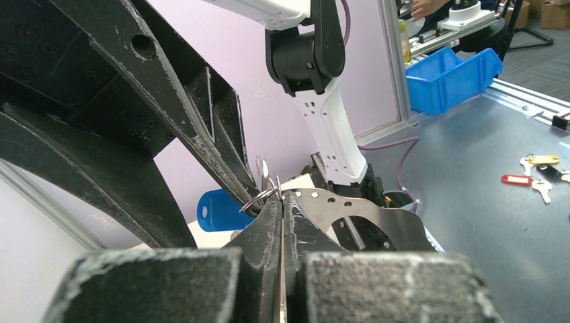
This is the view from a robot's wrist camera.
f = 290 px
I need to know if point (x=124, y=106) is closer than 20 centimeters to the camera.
yes
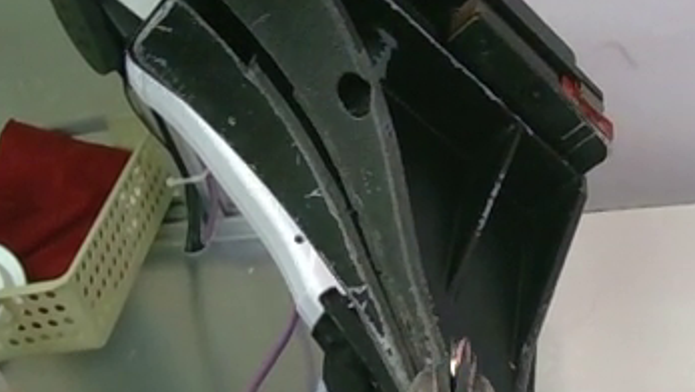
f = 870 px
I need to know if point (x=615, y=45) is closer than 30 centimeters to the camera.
no
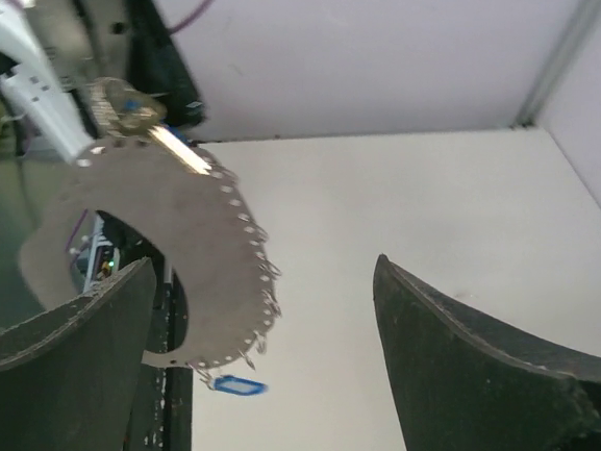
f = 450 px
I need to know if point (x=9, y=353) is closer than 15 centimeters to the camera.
yes
